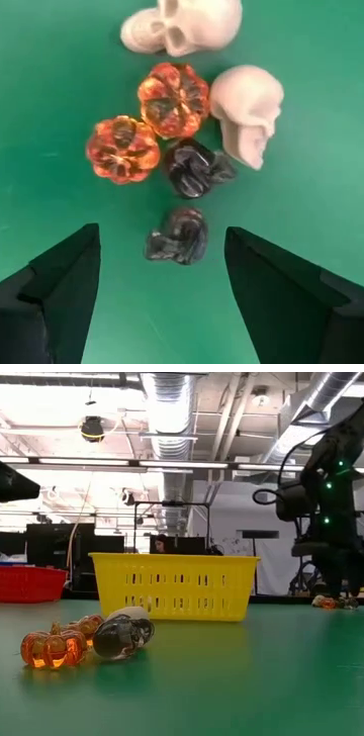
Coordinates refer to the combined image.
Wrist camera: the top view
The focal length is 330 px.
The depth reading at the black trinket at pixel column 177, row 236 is 5 in.
